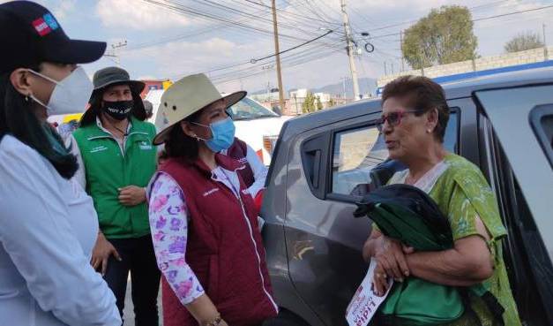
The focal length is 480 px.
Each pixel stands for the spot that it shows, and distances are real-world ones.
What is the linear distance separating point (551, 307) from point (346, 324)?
2.73 ft

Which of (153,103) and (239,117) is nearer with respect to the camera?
(239,117)

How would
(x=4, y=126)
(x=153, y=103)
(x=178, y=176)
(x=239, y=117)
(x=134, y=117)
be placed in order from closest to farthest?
(x=4, y=126)
(x=178, y=176)
(x=134, y=117)
(x=239, y=117)
(x=153, y=103)

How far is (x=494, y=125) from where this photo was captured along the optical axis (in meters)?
1.54

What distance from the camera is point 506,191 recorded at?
1797 millimetres

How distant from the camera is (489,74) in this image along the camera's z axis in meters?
2.34

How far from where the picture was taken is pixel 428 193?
1.54 meters

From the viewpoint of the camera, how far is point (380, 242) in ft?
5.49

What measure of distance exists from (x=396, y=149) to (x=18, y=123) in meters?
1.16

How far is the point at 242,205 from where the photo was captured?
6.57 ft

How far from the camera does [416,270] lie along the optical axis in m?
1.49

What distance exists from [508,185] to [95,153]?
6.87 ft

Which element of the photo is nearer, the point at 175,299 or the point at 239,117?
the point at 175,299

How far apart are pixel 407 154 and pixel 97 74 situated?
204cm

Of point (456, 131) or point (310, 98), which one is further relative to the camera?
point (310, 98)

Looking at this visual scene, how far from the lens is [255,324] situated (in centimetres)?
201

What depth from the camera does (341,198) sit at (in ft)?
7.37

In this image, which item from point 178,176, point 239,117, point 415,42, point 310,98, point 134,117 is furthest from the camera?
point 415,42

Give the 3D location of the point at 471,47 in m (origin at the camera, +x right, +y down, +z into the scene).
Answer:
(18.29, -10.84, 44.66)

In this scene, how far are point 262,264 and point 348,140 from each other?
0.80 metres

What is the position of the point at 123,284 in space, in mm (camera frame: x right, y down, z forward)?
(-884, 701, 2742)

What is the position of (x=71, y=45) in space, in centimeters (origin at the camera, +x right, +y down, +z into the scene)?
(-57, -32, 132)

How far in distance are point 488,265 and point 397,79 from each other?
28.8 inches
